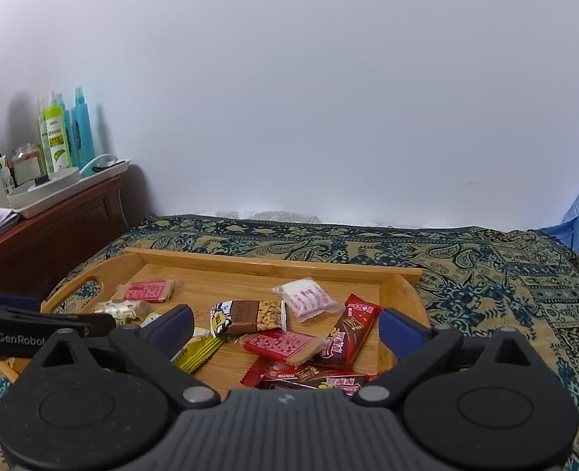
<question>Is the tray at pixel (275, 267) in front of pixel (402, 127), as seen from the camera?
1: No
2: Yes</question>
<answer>2</answer>
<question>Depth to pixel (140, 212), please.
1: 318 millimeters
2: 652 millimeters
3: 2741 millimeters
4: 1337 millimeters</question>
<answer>2</answer>
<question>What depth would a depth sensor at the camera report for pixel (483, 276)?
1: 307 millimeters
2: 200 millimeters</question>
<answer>1</answer>
